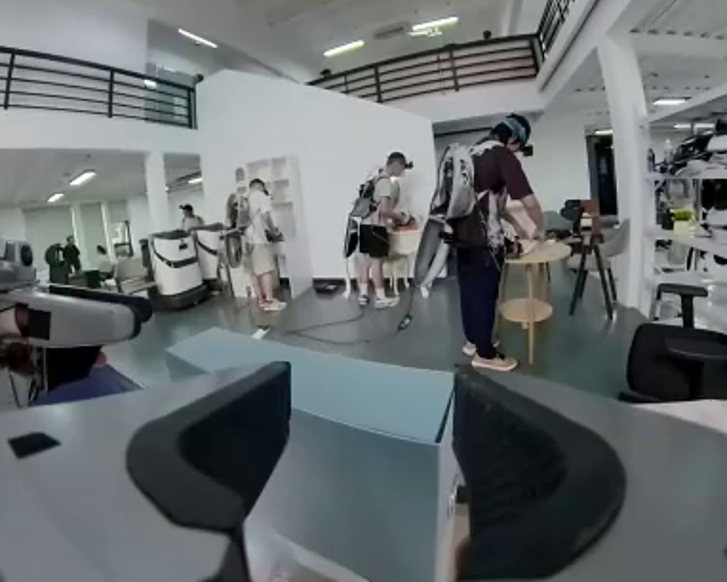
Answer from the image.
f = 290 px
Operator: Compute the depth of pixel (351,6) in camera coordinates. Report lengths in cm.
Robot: 465.3 centimetres
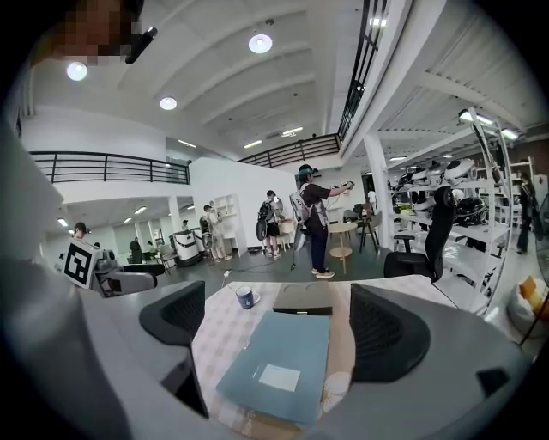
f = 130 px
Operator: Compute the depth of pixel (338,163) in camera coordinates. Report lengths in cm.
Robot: 434.0 centimetres
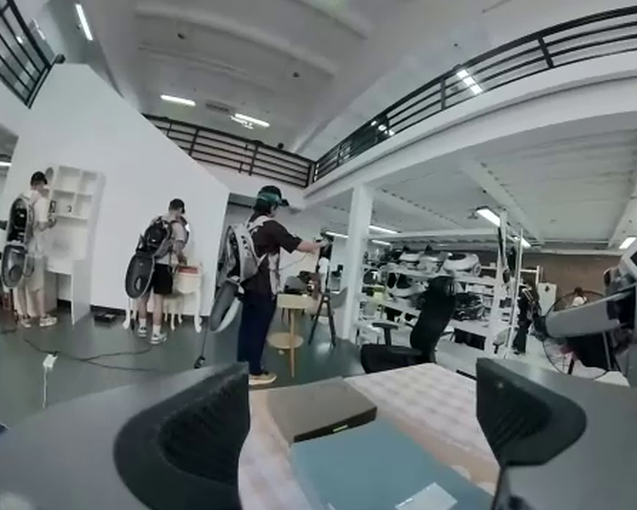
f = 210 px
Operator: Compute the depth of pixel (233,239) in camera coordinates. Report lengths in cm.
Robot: 169.4 centimetres
